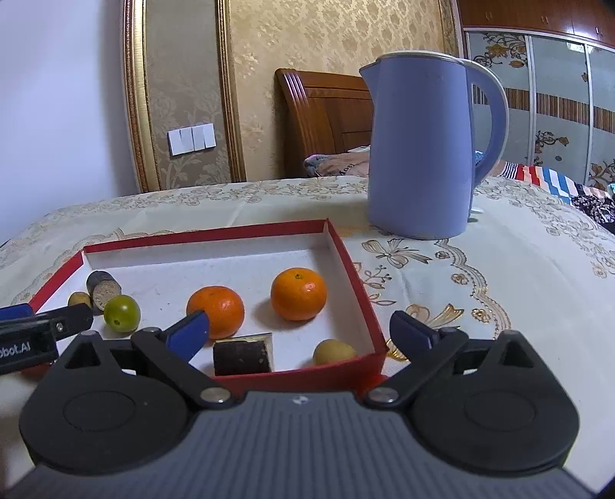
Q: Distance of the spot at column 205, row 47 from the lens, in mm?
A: 842mm
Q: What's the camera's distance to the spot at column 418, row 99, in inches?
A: 11.1in
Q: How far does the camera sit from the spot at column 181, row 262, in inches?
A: 12.4in
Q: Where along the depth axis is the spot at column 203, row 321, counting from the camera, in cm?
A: 12.0cm
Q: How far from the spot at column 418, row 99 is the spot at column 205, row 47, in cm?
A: 92.7cm
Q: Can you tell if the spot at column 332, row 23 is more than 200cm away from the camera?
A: no
